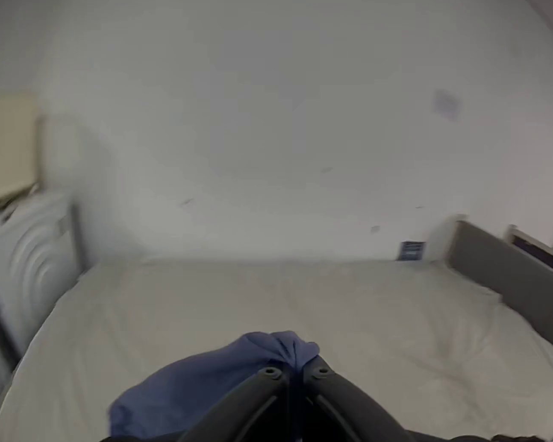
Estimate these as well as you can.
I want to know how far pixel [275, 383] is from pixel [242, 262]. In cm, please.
108.7 cm or so.
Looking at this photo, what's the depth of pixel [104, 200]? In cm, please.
The camera is 104.5 cm from pixel [104, 200].
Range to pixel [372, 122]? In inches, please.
The camera is 43.0 in from pixel [372, 122].
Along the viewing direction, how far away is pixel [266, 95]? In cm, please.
Roughly 101.0 cm from the viewpoint.
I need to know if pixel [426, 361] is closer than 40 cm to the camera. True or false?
false
